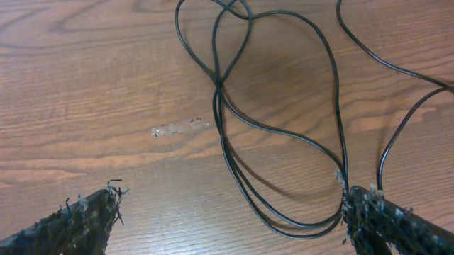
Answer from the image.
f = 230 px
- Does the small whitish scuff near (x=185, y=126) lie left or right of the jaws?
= left
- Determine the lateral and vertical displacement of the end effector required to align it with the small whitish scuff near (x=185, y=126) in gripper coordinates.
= 5.7 centimeters left, 6.3 centimeters down
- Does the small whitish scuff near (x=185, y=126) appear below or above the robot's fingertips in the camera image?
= Above
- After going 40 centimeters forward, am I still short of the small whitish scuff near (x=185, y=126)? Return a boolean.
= False
